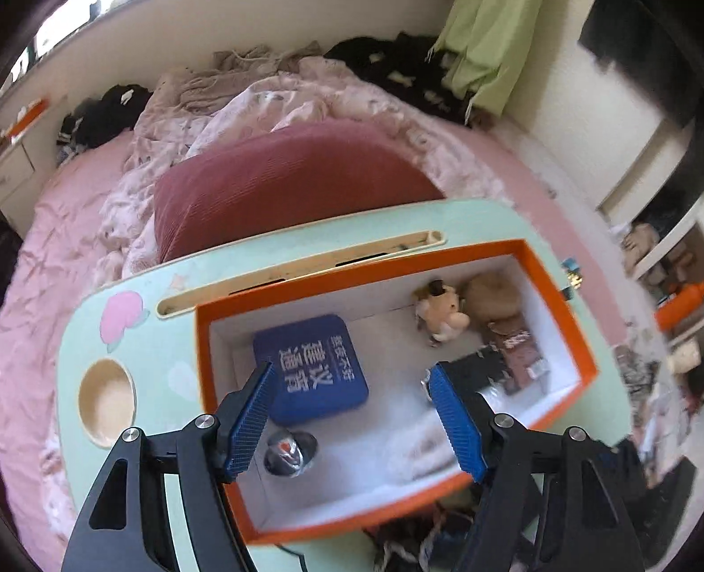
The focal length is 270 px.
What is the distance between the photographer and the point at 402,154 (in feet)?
1.035

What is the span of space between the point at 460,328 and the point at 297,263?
14.5 centimetres

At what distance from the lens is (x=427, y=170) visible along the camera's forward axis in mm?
583

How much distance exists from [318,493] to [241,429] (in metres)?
0.120

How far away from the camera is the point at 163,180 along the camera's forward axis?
1.007ft

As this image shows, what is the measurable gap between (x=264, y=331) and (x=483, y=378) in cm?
15.8

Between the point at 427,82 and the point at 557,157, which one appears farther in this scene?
the point at 427,82

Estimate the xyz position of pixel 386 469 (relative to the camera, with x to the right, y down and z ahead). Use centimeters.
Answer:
(2.3, 12.3, 15.5)

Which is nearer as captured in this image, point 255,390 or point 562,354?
point 255,390

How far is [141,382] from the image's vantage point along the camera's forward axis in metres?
0.165

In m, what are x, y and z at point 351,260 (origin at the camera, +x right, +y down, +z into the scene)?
(0.000, -0.023, 0.248)

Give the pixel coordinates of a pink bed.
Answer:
[63, 228]

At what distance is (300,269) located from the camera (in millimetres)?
235

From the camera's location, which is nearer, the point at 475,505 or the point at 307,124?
the point at 475,505

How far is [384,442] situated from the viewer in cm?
16.5

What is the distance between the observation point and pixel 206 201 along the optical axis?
24.2 centimetres

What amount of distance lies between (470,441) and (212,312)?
0.145m

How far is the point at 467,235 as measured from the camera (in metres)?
0.283
